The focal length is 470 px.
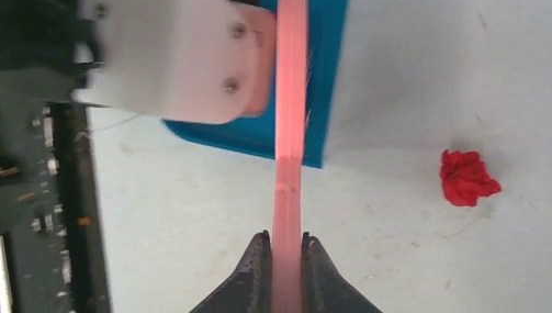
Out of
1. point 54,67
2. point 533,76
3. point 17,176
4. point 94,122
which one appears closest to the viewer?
point 17,176

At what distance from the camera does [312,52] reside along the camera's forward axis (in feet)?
1.009

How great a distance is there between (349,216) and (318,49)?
0.368ft

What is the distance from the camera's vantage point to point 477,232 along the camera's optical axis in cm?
31.4

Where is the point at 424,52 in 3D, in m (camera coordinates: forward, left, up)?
(0.302, -0.094, 0.066)

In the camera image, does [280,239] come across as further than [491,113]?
No

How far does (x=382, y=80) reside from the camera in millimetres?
307

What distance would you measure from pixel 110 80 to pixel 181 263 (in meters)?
0.185

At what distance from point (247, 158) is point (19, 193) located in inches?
8.37

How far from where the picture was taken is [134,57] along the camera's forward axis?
175 mm

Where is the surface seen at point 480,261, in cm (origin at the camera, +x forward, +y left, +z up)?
(31.7, -14.1, -7.3)

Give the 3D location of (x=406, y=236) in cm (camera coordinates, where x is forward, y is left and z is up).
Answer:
(31.9, -9.0, -5.5)

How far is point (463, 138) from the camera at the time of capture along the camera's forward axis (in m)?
0.307

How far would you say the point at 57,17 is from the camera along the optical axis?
186 millimetres

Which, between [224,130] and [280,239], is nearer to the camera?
[280,239]

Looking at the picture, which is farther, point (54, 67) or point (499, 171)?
point (499, 171)

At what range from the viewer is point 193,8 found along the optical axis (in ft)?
0.537

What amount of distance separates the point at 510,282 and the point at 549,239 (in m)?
0.039

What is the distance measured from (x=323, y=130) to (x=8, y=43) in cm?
18.8

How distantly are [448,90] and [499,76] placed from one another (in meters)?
0.033

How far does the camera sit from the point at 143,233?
1.103ft

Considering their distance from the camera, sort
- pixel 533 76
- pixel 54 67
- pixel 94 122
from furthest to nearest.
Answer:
pixel 94 122 > pixel 533 76 > pixel 54 67

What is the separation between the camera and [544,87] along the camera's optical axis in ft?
0.978
